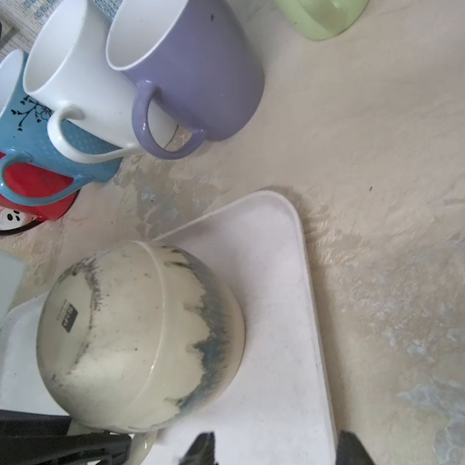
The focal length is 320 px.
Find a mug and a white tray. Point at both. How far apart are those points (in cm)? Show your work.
Mug: at (187, 59), depth ≈ 20.5 cm
White tray: at (270, 417), depth ≈ 18.6 cm
Gap in the image plane ≈ 21.3 cm
Depth gap = 20.5 − 18.6 = 1.9 cm
Straight-line distance = √(gap in the image plane² + depth gap²) = √(21.3² + 1.9²) = 21.4 cm
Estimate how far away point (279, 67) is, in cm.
26.3
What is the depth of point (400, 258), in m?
0.176
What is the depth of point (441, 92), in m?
0.188
